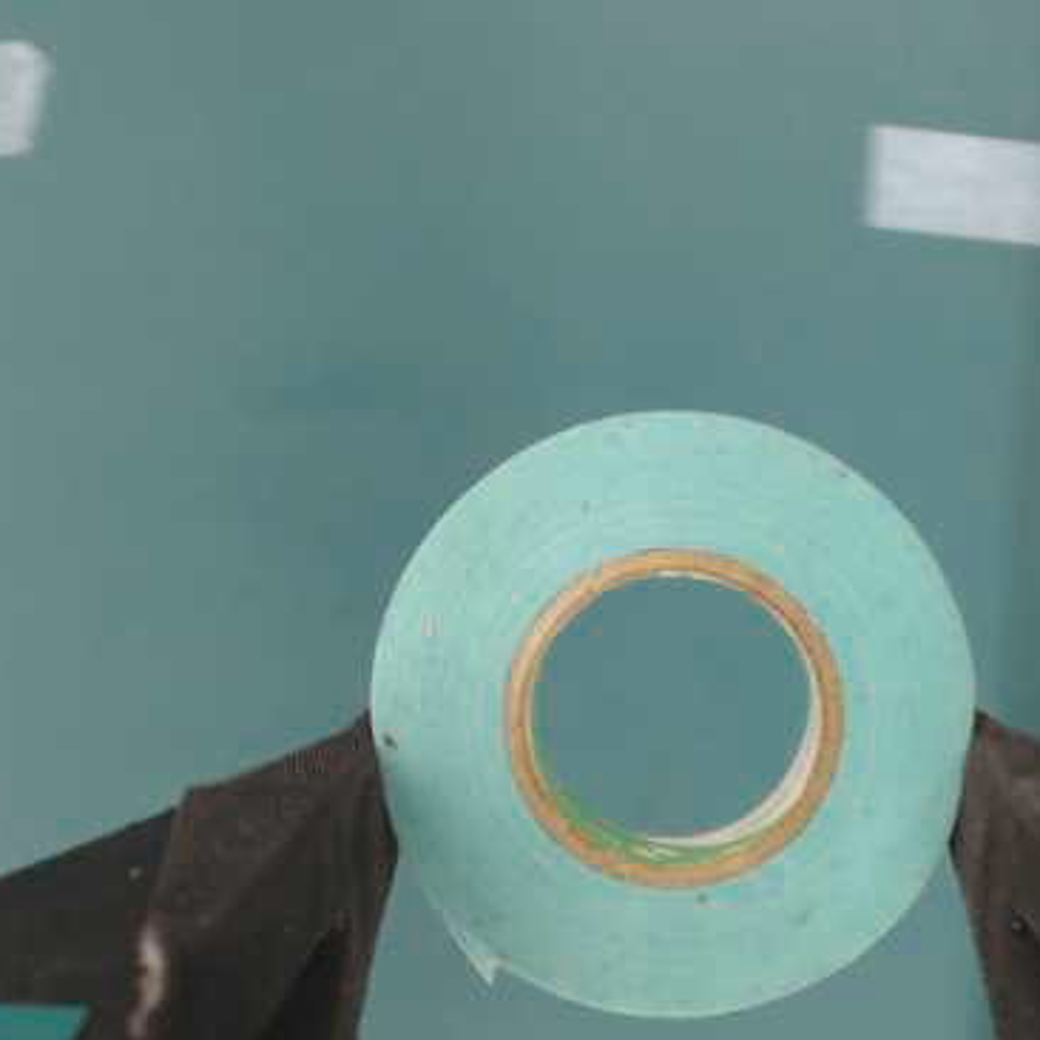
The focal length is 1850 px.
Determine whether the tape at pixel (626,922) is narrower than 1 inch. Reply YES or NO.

NO

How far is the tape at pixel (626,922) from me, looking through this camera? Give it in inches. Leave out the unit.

6.3

